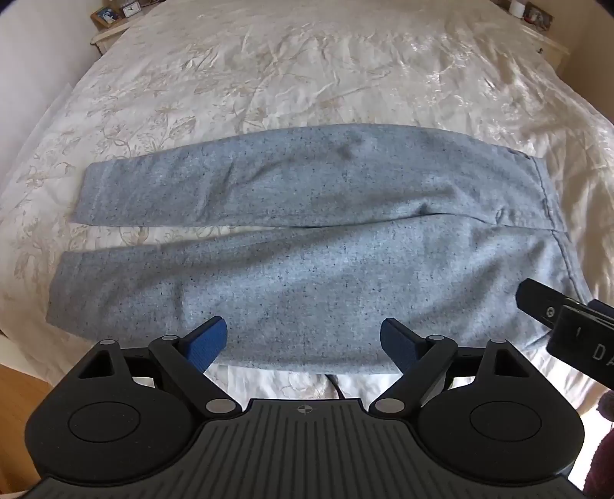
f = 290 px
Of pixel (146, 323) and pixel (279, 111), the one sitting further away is pixel (279, 111).
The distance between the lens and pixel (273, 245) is 14.3 in.
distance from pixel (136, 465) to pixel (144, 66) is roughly 37.6 in
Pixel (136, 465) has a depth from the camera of 1.5 in.
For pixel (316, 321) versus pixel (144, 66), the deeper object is pixel (144, 66).
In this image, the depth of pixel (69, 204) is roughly 16.9 in.
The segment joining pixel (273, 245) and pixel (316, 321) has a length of 4.3 in.
